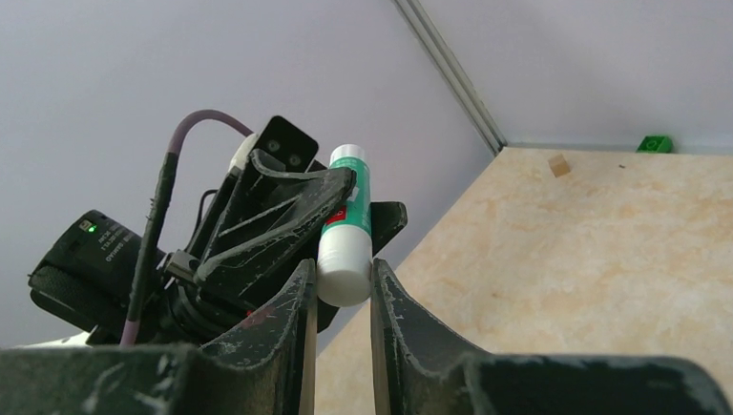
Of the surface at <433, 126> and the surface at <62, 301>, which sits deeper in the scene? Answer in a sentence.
I'd go with the surface at <433, 126>.

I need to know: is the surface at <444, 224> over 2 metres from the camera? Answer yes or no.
no

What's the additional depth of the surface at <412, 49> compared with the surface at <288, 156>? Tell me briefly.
0.541 metres behind.

